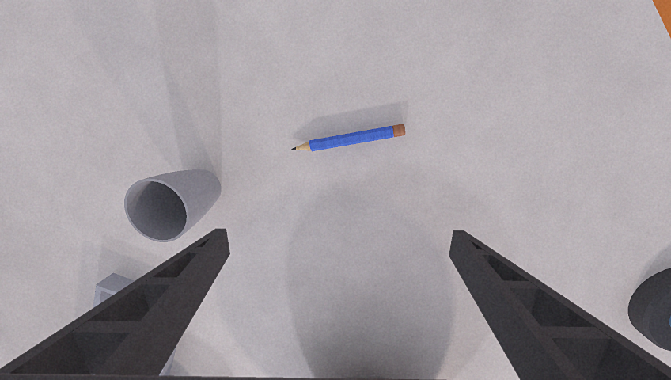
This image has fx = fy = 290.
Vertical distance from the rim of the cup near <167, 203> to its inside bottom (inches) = 2.7
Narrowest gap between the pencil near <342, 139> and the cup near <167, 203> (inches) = 3.4
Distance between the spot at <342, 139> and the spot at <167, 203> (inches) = 7.2
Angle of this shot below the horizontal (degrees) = 73
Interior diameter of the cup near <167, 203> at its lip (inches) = 2.0
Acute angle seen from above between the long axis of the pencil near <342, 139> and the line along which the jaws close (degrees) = 11
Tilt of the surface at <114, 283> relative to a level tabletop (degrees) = 90
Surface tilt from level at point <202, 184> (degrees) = 83
